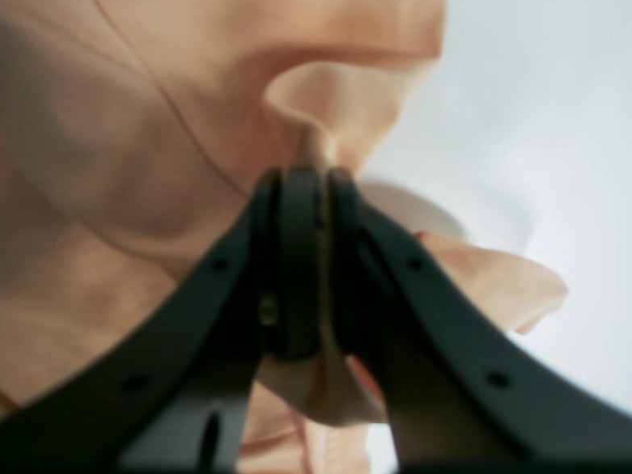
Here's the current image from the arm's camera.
Tell me how far into the scene the point at column 621, row 78 sits, measured from the camera. Report lengths in inches. Just the number. Answer: 7.7
how far is the point at column 235, row 39 from the t-shirt at pixel column 40, row 173 in real life
Report lengths in inches. Just the number. Answer: 3.0
distance camera the t-shirt at pixel column 40, row 173
Report lengths in inches. Just the number. Answer: 5.5
I want to know how far the point at column 305, row 237 is from the camera. Report lengths in inches. Just the number. Answer: 3.6
